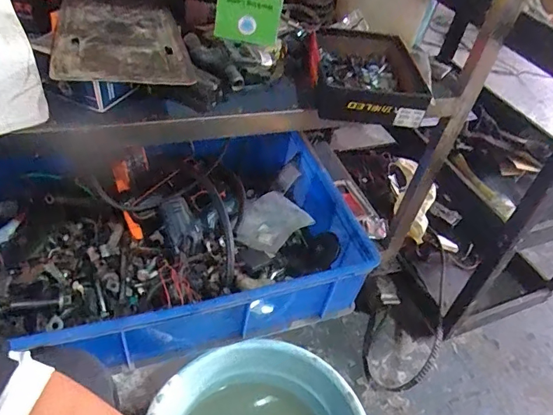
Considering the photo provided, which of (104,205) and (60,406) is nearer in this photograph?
(60,406)

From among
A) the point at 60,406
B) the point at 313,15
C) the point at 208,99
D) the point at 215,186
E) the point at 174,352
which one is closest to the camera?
the point at 60,406

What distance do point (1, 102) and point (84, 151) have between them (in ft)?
1.140

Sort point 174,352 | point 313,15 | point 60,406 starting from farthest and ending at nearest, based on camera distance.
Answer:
point 174,352, point 313,15, point 60,406

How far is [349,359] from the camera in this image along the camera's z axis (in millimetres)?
1029

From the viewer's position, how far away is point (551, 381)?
1043 millimetres

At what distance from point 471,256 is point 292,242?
0.519 meters

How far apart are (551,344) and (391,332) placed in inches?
16.33

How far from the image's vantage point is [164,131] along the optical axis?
64.8 centimetres

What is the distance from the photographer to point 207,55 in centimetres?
63.8

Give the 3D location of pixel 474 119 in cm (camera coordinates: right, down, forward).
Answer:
(44.9, -19.9, 99.9)

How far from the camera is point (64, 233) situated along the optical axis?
0.902 m

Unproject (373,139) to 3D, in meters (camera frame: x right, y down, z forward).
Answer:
(0.361, -0.253, 1.637)

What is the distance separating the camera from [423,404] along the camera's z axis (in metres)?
0.977

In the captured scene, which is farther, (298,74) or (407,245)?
(407,245)

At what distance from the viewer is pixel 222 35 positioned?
64.1 centimetres

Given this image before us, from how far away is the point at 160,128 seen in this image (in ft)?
2.101

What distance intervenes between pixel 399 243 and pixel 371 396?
1.148ft

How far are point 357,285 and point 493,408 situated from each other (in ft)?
1.577

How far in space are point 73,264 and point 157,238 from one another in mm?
178

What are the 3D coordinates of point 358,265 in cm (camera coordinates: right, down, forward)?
(14.6, 10.3, 78.4)

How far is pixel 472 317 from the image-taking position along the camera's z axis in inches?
41.32

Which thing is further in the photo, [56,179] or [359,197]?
[359,197]
